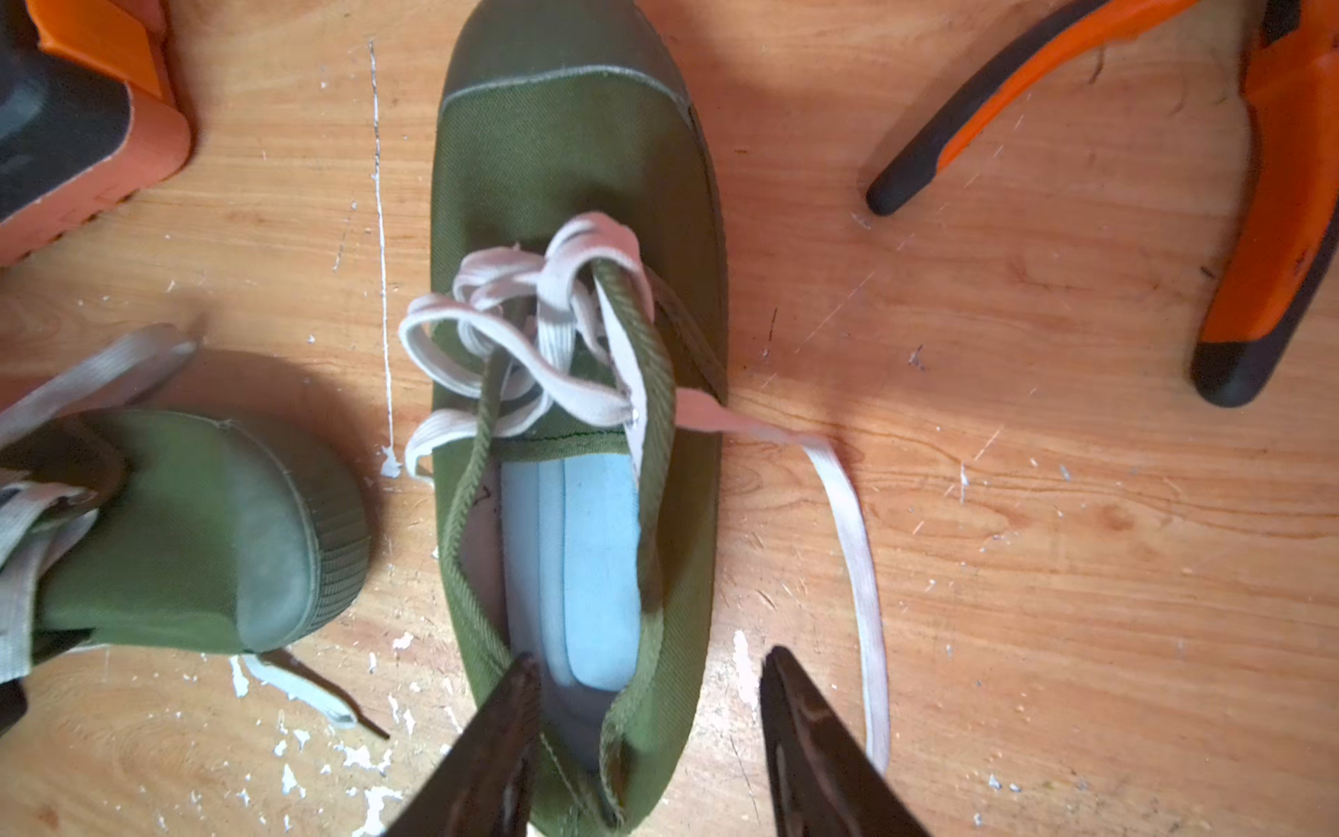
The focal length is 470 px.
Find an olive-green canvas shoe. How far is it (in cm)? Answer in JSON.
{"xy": [183, 530], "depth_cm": 18.8}
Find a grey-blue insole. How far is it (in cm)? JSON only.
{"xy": [569, 501], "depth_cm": 17.0}
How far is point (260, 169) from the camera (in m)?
0.227
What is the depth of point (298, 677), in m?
0.228
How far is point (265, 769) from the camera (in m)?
0.239
